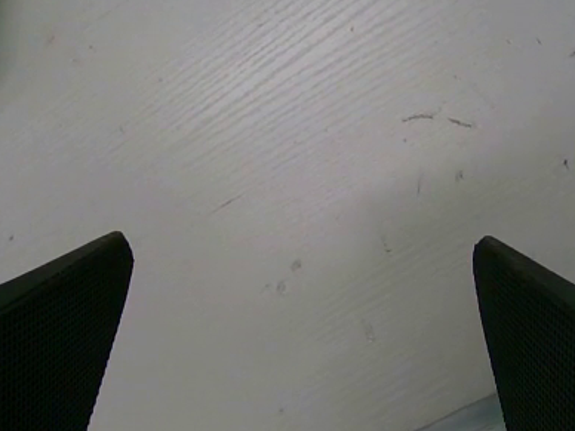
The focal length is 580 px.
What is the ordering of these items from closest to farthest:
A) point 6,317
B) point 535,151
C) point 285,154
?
1. point 6,317
2. point 535,151
3. point 285,154

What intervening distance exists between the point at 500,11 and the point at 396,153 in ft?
0.29

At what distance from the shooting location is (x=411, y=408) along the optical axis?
1.002 ft

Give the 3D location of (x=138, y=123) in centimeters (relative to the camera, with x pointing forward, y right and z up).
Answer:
(33.8, -8.5, 5.3)

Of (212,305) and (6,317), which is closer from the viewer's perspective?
(6,317)

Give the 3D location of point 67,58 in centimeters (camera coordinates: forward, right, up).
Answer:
(34.8, -13.1, 9.4)

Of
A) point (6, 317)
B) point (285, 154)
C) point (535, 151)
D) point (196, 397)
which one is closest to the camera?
point (6, 317)

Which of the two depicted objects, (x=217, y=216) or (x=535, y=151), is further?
(x=217, y=216)

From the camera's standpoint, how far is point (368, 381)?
0.31m

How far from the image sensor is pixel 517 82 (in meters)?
0.28

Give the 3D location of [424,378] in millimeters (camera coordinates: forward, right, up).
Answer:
(302, 72, -85)

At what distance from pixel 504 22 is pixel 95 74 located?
230 millimetres

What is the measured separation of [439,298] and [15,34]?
294 millimetres

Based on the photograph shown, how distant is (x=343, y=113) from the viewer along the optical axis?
303mm

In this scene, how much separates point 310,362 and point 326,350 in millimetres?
12

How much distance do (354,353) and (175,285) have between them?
0.11 meters

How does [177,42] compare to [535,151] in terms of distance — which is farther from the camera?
[177,42]

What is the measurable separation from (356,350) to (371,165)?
99 mm

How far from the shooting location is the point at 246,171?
0.32 metres

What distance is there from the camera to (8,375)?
3.90 inches

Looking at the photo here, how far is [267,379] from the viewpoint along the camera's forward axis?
12.89 inches

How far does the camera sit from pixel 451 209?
11.46 inches

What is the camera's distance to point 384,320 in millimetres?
306
